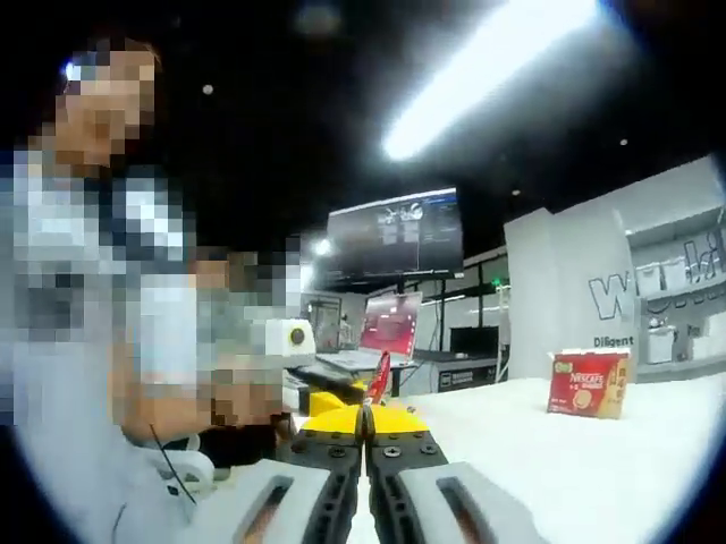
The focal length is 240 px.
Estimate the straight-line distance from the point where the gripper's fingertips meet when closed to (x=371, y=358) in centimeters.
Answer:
73.2

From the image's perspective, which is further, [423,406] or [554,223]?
[554,223]

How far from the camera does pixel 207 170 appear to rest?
211.6cm

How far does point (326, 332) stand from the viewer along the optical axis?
6190 millimetres

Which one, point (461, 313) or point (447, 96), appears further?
point (461, 313)

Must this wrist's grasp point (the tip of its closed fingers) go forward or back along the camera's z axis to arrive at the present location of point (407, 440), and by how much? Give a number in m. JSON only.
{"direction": "back", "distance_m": 0.053}

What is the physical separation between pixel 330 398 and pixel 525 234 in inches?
128.34

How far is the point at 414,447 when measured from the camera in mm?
69

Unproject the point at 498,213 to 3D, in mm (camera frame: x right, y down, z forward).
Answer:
(1799, -1072, 2733)

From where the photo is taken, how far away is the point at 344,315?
638.0cm

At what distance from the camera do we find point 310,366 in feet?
1.033

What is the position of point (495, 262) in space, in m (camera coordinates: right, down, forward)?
(2.298, -0.548, 3.757)

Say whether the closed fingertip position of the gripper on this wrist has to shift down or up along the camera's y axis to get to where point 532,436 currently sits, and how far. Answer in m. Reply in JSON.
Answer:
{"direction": "down", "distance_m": 0.251}

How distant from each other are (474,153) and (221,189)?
9.826ft

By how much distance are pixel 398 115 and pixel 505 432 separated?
7.124 feet

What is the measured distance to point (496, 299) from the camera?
3587mm

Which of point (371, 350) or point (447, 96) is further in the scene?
point (447, 96)

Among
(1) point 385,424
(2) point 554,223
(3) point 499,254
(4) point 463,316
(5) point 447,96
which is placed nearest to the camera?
(1) point 385,424

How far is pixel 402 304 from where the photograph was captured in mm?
907

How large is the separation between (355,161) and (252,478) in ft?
8.482

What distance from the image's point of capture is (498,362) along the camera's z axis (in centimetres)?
241.8

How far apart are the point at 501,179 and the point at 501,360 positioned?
2.120 metres

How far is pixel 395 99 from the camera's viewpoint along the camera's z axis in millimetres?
1437

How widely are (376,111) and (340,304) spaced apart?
5.228 metres

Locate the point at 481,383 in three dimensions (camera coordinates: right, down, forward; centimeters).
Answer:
(138.2, 106.4, 245.4)

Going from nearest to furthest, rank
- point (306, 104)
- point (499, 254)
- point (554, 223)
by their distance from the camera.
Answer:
point (306, 104) < point (554, 223) < point (499, 254)

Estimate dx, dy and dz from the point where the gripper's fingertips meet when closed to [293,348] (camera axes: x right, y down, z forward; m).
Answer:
(-0.104, 0.016, 0.171)
